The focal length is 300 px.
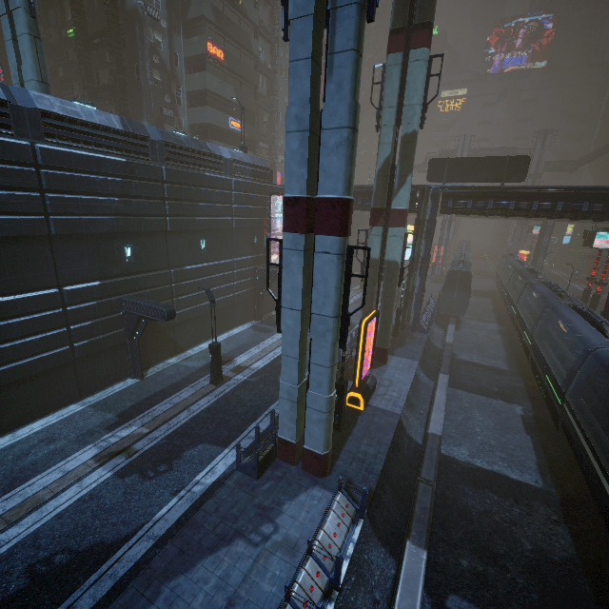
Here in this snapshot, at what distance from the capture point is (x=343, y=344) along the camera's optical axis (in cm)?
1016

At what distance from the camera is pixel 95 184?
47.4 feet

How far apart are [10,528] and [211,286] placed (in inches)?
618

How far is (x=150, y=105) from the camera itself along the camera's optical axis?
26.8 meters

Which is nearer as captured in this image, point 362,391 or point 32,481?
point 32,481

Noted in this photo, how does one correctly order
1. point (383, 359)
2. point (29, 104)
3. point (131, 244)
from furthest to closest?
point (383, 359) > point (131, 244) > point (29, 104)

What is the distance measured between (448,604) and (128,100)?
3892 cm

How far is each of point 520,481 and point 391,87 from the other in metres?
20.6

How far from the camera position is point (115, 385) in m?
17.0

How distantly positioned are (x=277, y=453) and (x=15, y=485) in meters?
9.32

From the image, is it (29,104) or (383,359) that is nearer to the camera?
(29,104)

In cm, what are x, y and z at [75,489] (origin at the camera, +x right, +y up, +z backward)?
(-813, -657, -1081)

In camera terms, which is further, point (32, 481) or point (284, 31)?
point (32, 481)

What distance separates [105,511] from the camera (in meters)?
10.1

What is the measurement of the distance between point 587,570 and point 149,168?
25.0 metres

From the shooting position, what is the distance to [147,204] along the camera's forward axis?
16906 mm

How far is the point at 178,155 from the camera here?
18.9 meters

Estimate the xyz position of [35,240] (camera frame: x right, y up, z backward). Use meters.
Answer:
(-11.44, 2.73, -12.96)

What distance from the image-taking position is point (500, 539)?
35.8 feet

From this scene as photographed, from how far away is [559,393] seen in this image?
15.1 m

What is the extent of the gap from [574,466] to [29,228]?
26345 mm

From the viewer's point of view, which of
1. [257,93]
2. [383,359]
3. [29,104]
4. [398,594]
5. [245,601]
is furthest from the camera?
[257,93]

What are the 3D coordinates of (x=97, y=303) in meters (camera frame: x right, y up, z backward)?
(-10.51, 0.07, -15.46)
